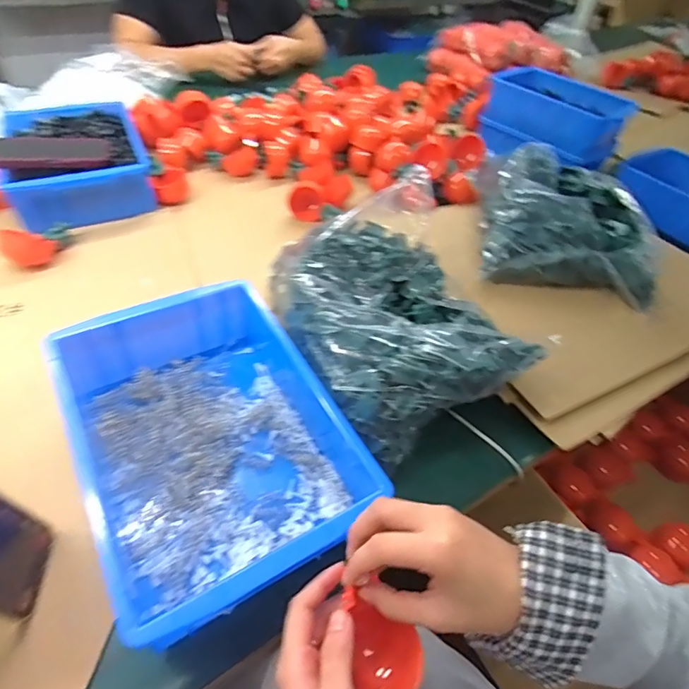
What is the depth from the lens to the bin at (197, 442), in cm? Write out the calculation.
Edge pixels: (96, 317), (261, 591)
Physical span across the line of sight ≈ 29.3 cm
Span in pixels = sqrt((261 - 96)^2 + (591 - 317)^2) = 320 px
Focal length ≈ 460 px
Depth = focal length * physical span / span in pixels = 460 * 29.3 / 320 = 42.1 cm
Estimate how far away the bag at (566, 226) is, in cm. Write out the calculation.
Edge pixels: (481, 237), (657, 237)
Physical span across the line of sight ≈ 26.7 cm
Span in pixels = 657 - 481 = 176 px
Depth = focal length * physical span / span in pixels = 460 * 26.7 / 176 = 69.8 cm
